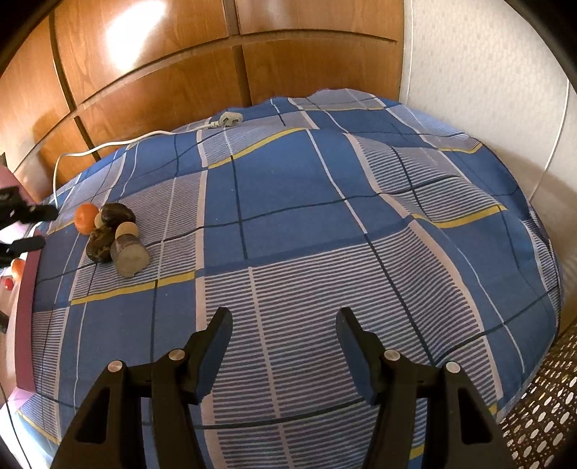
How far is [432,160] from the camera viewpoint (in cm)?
22.8

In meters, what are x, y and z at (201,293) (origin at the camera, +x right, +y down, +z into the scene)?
(-0.058, 0.030, 0.149)

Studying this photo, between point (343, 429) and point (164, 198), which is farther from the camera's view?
point (164, 198)

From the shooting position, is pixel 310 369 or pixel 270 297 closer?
pixel 310 369

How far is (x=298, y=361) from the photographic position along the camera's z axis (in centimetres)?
11.5

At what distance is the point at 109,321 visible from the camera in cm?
13.8

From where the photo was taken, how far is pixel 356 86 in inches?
15.50

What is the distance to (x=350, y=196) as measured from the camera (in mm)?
197

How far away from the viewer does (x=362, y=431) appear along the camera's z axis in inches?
3.24

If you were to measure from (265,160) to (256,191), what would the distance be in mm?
48

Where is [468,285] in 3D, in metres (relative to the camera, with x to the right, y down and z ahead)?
(0.121, 0.022, 0.107)

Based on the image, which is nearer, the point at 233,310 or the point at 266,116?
the point at 233,310

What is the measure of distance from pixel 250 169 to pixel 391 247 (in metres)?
0.169

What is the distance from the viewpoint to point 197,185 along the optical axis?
231 mm

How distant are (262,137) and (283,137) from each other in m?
0.028

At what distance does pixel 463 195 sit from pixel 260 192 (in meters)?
0.207

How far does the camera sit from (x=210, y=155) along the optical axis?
0.256 metres

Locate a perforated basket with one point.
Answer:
(541,415)
